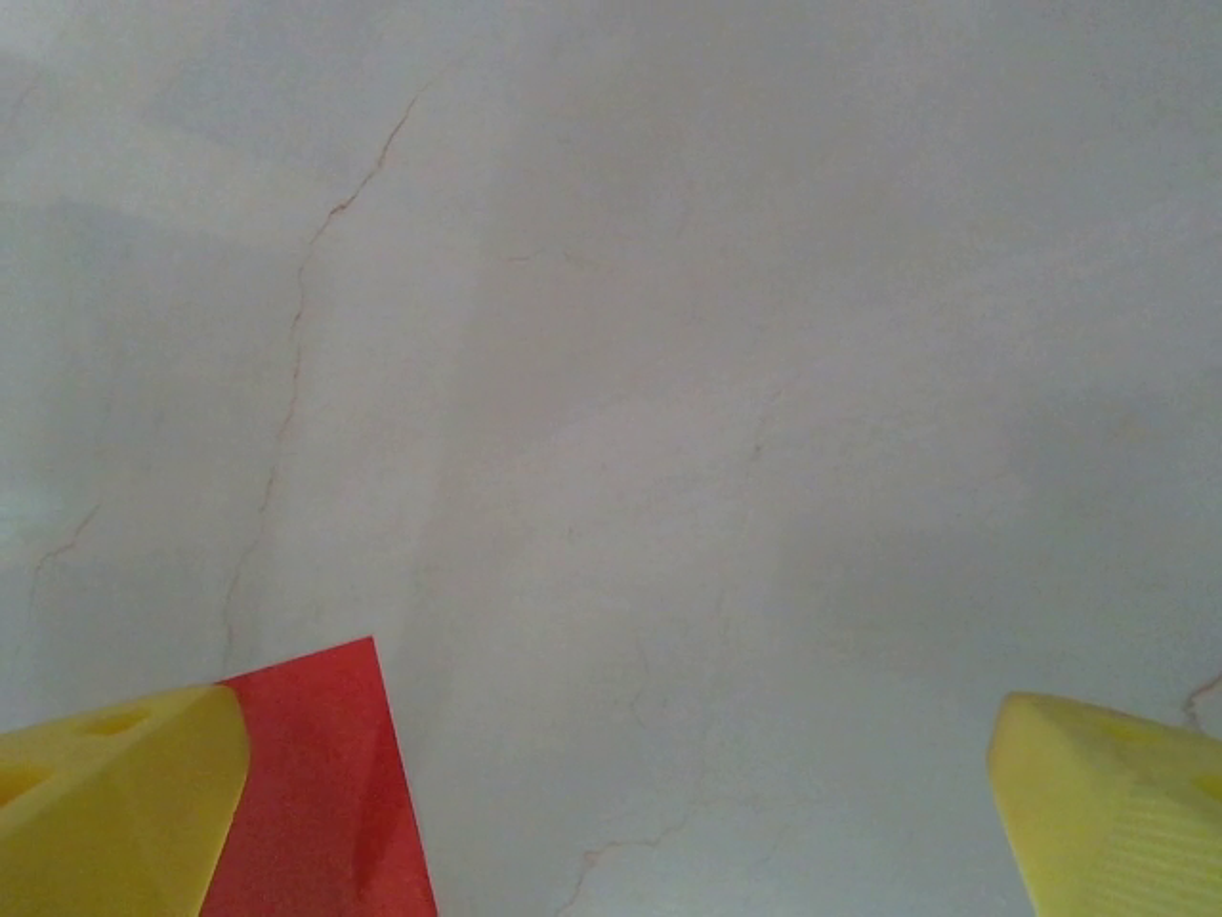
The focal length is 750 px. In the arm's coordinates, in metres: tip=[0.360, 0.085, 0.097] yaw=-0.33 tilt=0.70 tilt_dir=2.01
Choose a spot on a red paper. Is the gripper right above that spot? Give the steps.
Red paper: at (325, 841)
Going straight down, the gripper lands at: (809, 616)
Gap right in the image ~ -0.165 m
Gap up in the image ~ -0.093 m
Image right, in the arm's axes = (cos(yaw), sin(yaw)) = (cos(-0.33), sin(-0.33)) = (0.946, -0.324)
Image up, in the arm's axes = (-sin(yaw), cos(yaw)) = (0.324, 0.946)
Move = gap right * image right + gap up * image up = -0.165 * (0.946, -0.324) + (-0.093) * (0.324, 0.946) = (-0.186, -0.035) m
Target = tip + move = (0.360, 0.085) + (-0.186, -0.035) = (0.174, 0.050) m
Distance to move = sqrt((-0.186)**2 + (-0.035)**2) = 0.189 m
Lined up (within 0.02 m)? 0.189 >= 0.02, so no
